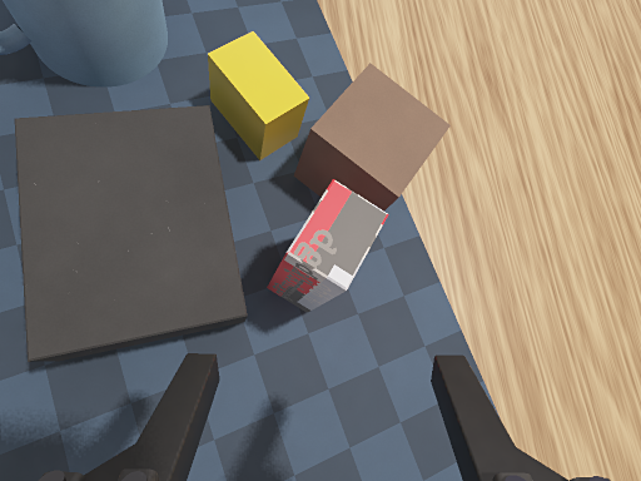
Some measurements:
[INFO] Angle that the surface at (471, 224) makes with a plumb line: 90 degrees
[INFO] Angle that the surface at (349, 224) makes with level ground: 0 degrees
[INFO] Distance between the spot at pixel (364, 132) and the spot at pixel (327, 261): 81mm
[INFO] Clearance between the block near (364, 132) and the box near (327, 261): 25mm
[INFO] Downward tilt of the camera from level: 70 degrees
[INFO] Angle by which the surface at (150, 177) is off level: 0 degrees
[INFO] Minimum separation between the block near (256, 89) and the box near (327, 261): 52mm
